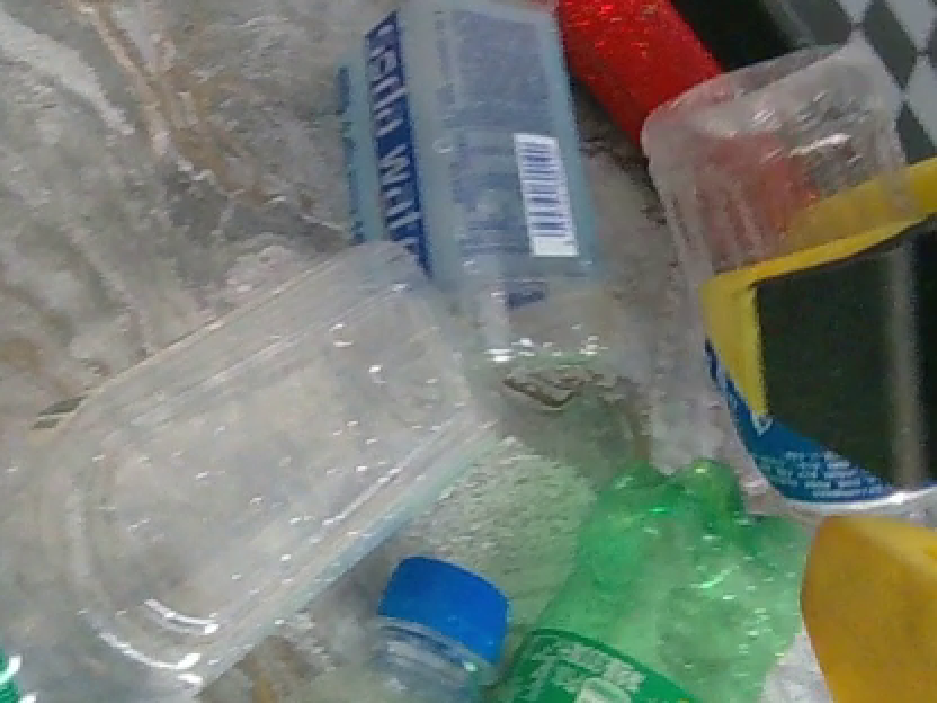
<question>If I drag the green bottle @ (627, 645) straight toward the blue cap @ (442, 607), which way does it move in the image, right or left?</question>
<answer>left</answer>
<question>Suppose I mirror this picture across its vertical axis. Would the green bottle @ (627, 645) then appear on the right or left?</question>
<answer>left</answer>
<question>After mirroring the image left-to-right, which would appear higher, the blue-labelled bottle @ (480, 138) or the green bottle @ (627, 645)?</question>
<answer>the blue-labelled bottle</answer>
